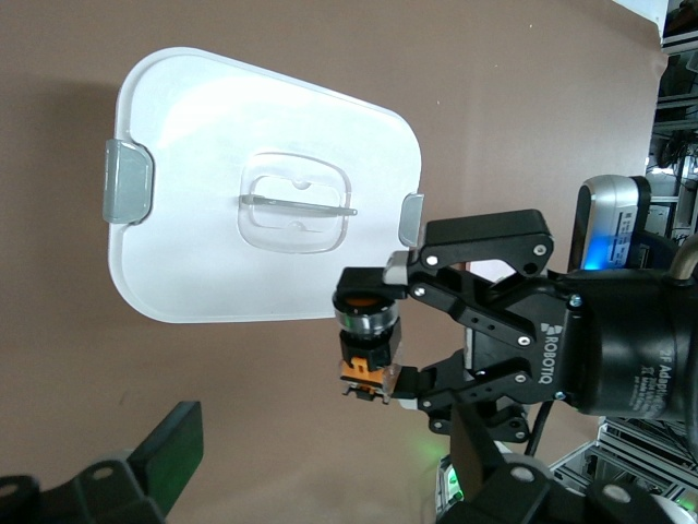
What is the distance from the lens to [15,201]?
0.415 metres

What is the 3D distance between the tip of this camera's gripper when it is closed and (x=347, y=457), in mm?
630

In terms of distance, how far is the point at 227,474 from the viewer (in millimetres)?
602

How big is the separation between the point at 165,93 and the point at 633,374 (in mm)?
372

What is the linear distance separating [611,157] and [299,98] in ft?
3.237

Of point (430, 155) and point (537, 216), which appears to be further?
point (430, 155)

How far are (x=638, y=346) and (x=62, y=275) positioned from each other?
0.513 m

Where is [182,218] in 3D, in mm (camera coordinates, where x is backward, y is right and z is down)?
(-362, -146, -41)

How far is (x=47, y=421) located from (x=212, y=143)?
0.366 metres

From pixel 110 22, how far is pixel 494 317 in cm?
47.5

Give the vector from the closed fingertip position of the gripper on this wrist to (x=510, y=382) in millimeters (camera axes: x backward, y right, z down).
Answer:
(-87, 105, 7)

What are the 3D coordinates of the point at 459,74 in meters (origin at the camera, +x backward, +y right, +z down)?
(-0.727, 0.185, -0.332)

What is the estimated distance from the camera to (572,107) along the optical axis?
3.068 feet

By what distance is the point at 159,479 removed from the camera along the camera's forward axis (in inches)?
4.67

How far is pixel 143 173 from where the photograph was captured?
0.337 metres

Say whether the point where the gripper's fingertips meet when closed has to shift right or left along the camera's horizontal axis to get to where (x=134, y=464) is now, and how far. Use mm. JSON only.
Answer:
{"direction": "left", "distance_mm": 49}

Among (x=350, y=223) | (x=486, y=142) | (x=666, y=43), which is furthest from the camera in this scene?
(x=666, y=43)

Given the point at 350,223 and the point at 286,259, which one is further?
the point at 350,223

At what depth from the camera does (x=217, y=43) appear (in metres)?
0.496

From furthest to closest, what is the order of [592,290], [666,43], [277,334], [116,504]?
1. [666,43]
2. [277,334]
3. [592,290]
4. [116,504]

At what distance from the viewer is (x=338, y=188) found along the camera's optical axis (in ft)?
1.470

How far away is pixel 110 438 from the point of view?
1.653 feet

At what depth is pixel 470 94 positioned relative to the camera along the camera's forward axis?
749 mm

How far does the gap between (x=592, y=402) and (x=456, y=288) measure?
0.305ft

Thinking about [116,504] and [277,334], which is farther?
[277,334]

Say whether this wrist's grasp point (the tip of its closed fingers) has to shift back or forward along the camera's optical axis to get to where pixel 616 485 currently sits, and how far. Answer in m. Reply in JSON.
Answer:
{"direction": "back", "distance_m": 0.067}

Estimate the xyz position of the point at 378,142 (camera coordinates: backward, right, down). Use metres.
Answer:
(-0.465, 0.029, -0.137)
